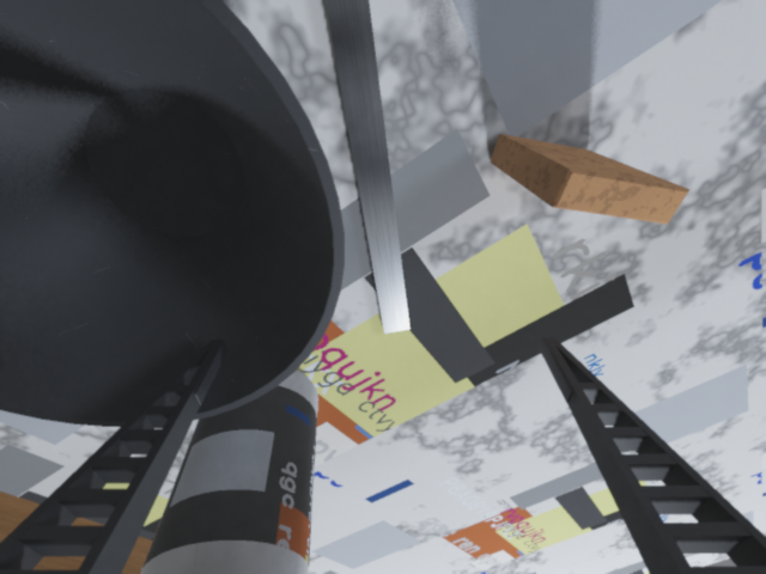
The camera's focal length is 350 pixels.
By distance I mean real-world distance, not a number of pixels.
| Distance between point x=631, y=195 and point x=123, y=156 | 16.9 centimetres |
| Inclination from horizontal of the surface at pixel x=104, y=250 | 58° |
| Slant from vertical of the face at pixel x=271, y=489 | 0° |
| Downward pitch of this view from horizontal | 56° |
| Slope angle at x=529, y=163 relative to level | 90° |
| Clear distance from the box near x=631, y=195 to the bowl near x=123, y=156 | 6.3 centimetres |
